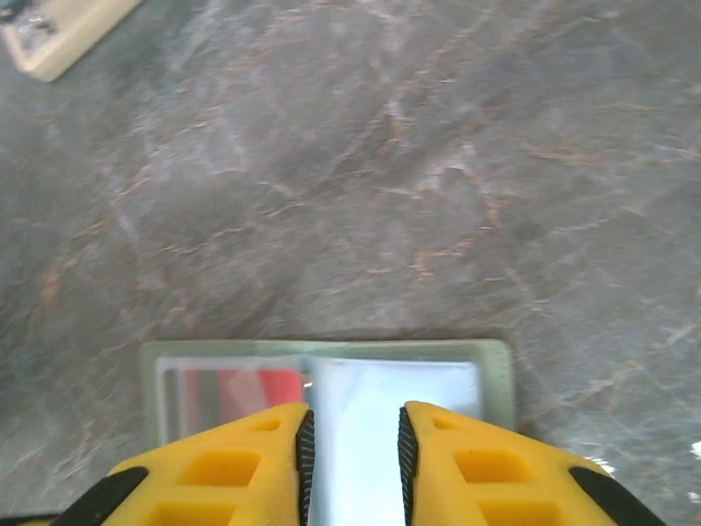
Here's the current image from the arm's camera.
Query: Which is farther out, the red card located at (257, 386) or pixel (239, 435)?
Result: the red card located at (257, 386)
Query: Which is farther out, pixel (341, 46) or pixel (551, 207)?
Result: pixel (341, 46)
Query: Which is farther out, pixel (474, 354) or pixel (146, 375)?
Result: pixel (146, 375)
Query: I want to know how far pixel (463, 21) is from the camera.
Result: 15.2 cm
